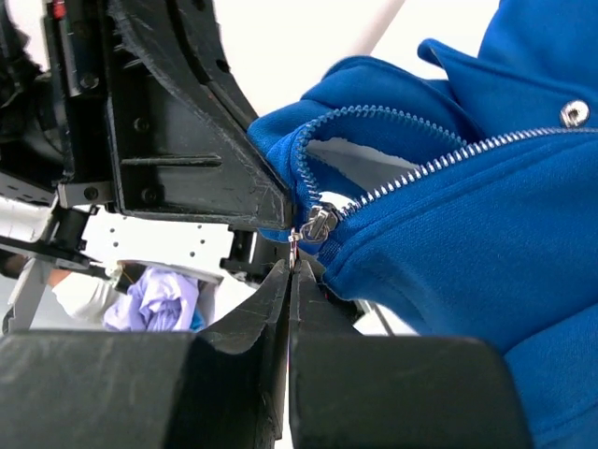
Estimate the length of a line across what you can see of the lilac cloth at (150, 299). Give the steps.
Real size ≈ 16.2 cm
Edge pixels: (119, 299), (196, 299)
Size in pixels = 196 - 119 = 77 px
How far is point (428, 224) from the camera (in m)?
0.107
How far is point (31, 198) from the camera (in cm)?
27.2
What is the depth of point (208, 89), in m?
0.149
